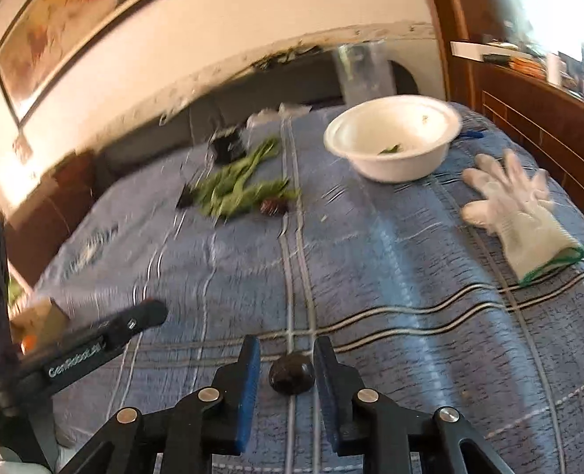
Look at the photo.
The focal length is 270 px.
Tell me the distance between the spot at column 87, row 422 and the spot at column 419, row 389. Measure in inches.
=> 10.2 inches.
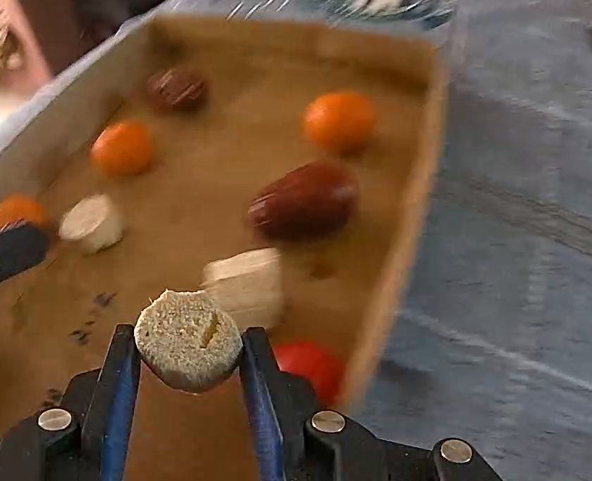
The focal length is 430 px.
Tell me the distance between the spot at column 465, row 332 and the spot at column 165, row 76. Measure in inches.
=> 8.5 inches.
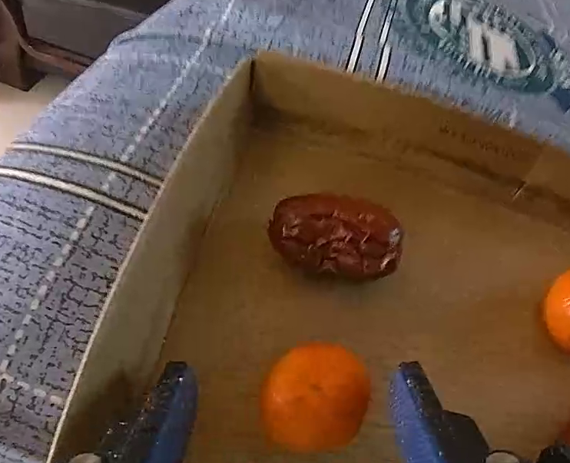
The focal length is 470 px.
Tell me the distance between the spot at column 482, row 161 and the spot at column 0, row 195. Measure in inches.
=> 7.8 inches.
